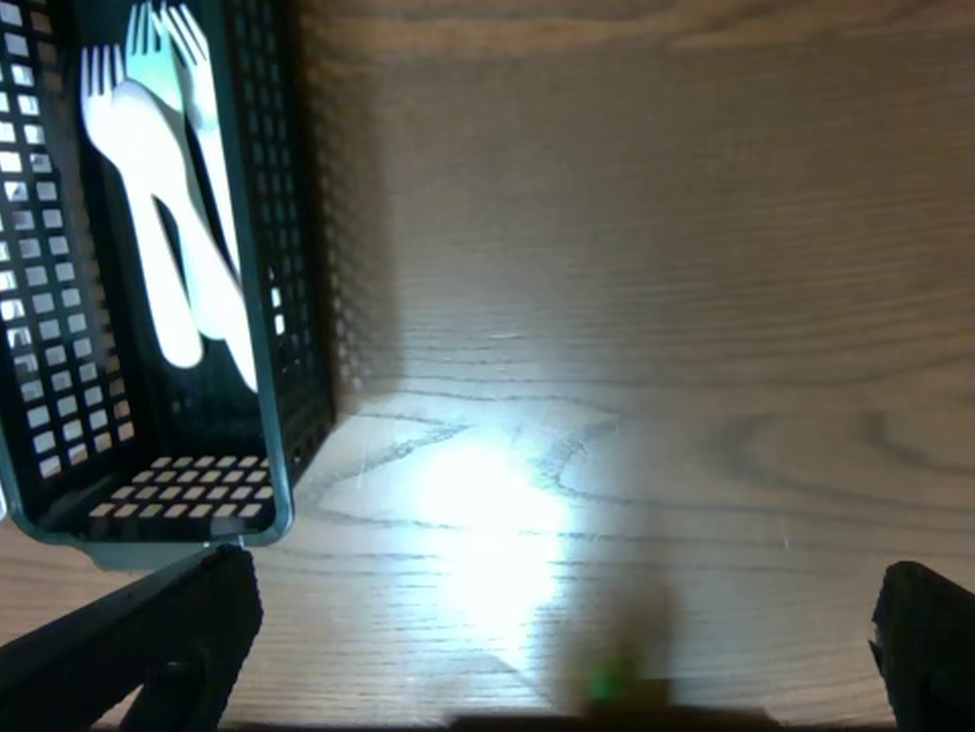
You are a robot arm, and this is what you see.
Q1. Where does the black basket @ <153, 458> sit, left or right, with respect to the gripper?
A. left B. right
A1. A. left

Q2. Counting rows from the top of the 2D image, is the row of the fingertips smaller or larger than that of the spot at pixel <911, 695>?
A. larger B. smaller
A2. B. smaller

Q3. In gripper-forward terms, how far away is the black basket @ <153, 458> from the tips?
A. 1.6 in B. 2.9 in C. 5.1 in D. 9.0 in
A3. D. 9.0 in

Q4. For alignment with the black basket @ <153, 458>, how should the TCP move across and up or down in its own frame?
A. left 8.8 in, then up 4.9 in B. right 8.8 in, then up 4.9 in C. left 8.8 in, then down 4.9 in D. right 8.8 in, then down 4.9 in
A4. C. left 8.8 in, then down 4.9 in

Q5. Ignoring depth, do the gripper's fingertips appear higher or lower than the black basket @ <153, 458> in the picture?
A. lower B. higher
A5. A. lower

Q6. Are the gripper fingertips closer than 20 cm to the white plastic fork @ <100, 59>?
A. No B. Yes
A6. A. No

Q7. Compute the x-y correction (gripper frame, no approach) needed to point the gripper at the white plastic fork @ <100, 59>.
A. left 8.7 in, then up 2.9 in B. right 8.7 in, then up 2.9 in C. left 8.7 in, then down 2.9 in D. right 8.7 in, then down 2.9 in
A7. A. left 8.7 in, then up 2.9 in

